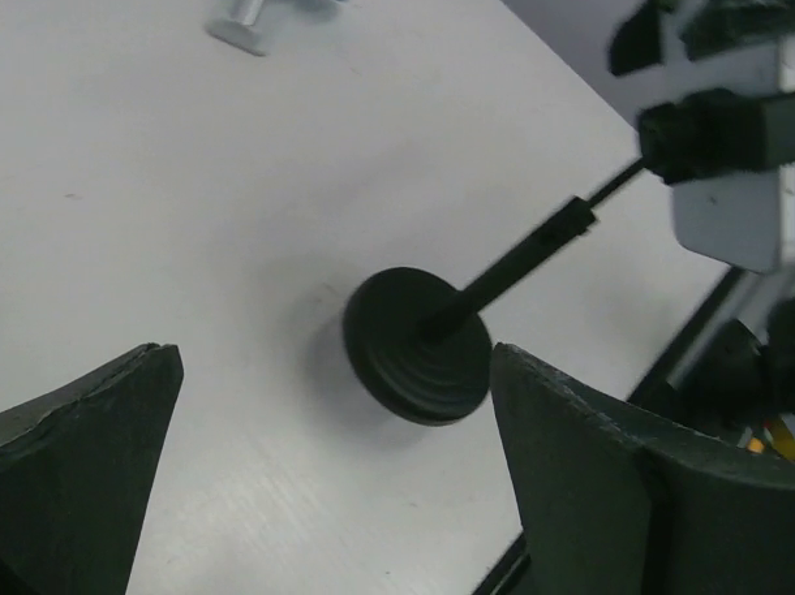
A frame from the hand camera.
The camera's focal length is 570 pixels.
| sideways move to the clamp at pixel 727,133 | 5.8 in to the right |
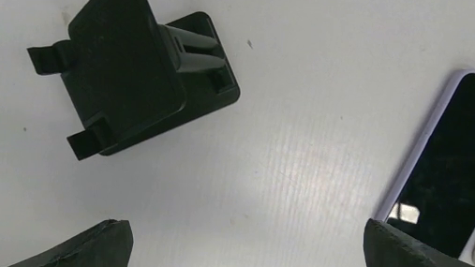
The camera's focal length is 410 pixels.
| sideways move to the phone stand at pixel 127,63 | 2.3 in to the left |
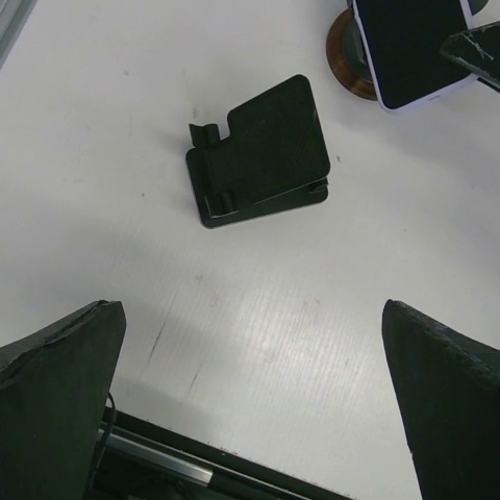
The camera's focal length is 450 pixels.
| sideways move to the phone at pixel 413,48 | 4.6 in to the right |
